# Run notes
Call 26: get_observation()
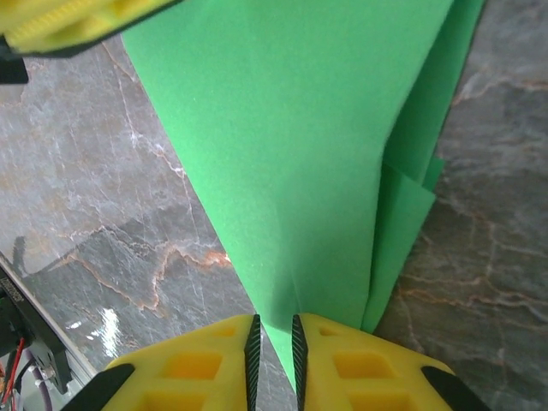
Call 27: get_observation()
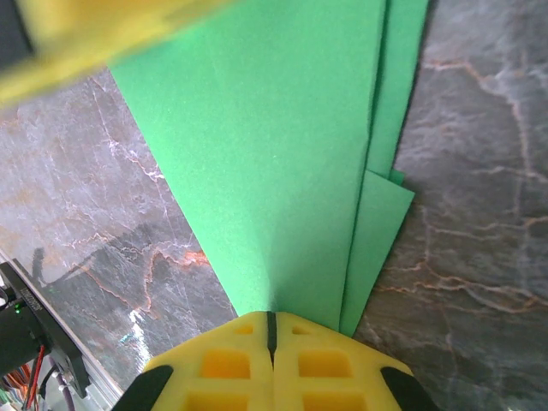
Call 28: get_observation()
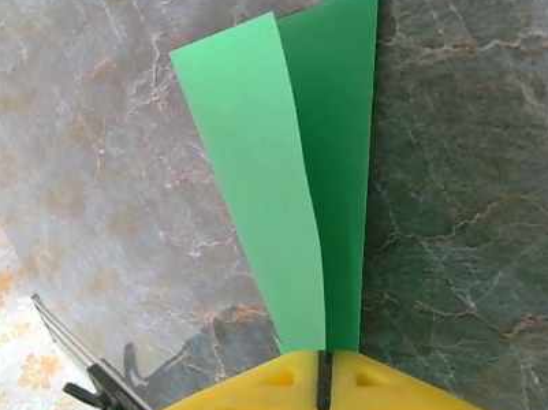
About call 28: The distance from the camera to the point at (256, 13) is 0.12 meters.
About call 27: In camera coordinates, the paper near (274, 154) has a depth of 0.07 meters.
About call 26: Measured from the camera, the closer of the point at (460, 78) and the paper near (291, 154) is the point at (460, 78).
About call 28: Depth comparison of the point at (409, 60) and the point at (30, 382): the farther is the point at (30, 382).
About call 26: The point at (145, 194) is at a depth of 0.12 meters.
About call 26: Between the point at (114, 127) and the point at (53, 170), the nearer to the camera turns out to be the point at (114, 127).
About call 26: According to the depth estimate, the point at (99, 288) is 0.19 meters from the camera.
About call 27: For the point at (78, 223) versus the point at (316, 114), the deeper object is the point at (78, 223).
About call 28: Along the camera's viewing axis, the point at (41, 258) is 0.54 meters out.
